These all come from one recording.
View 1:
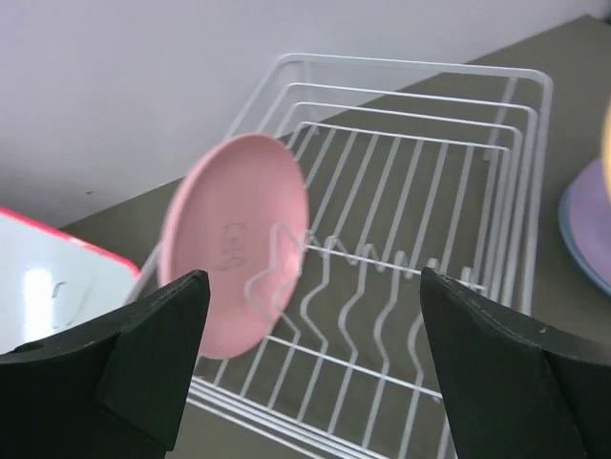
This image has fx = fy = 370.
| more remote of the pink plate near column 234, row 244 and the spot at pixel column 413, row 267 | the spot at pixel column 413, row 267 |
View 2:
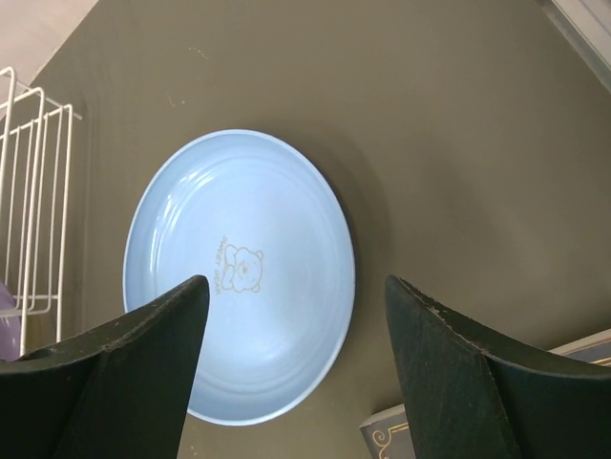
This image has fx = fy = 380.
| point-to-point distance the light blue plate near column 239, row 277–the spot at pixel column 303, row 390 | 9.0cm |
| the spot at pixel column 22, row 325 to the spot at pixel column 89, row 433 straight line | 41.0cm |
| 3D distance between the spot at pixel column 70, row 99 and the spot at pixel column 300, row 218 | 33.7cm |
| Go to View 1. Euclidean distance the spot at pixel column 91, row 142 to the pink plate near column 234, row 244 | 26.5cm |
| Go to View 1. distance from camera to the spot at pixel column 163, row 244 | 25.7cm |
